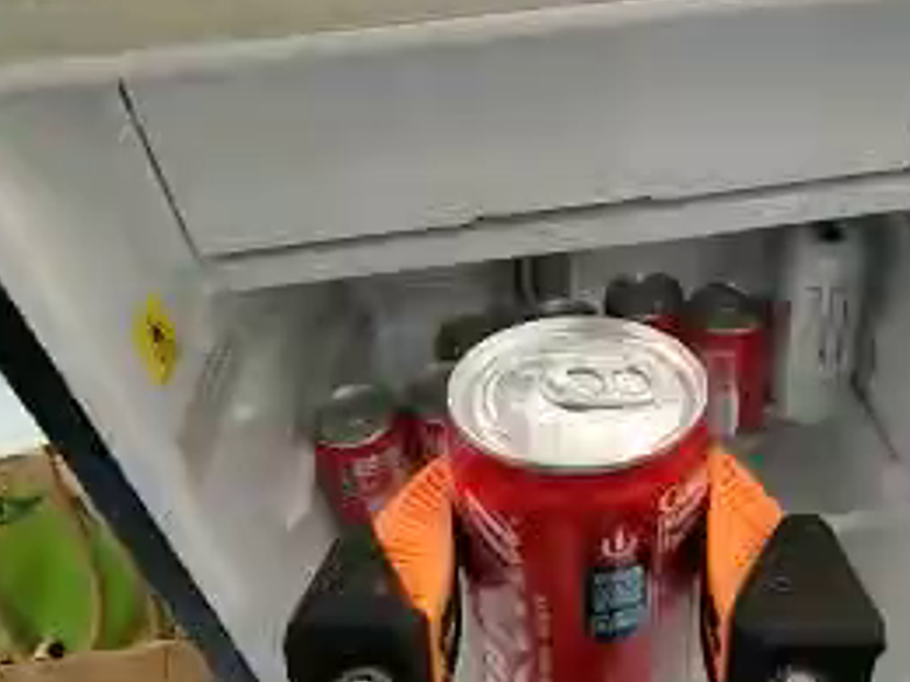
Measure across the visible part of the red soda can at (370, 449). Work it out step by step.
Real size ≈ 5.5 cm
Endpoints: (316, 463), (404, 441)
Size in the image = √((404 − 316)² + (463 − 441)²) = 91 px
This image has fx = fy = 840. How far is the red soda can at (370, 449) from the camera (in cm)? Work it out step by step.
Depth = focal length × real size / size in the image = 840 × 5.5 / 91 = 50.8 cm
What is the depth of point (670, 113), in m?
0.345
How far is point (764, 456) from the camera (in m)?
0.594
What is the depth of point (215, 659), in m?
0.427
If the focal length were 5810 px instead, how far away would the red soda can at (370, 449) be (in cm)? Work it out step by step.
Depth = focal length × real size / size in the image = 5810 × 5.5 / 91 = 351.2 cm
